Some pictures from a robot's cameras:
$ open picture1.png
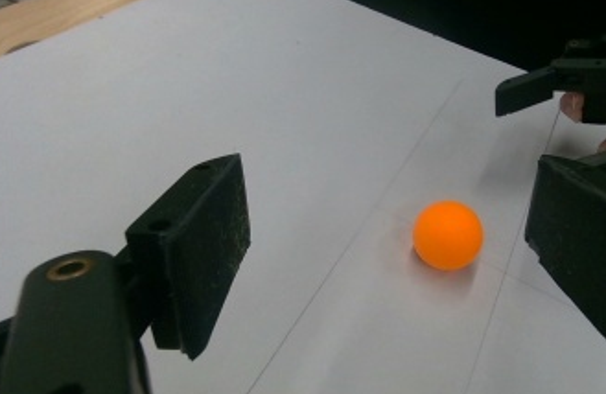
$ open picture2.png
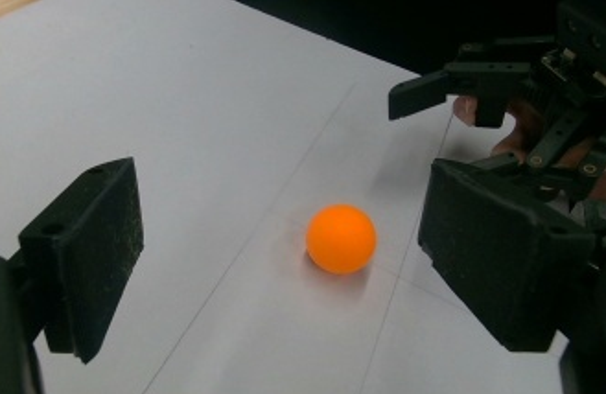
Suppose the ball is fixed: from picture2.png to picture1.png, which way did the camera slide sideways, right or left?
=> Left.
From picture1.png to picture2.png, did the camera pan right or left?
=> Right.
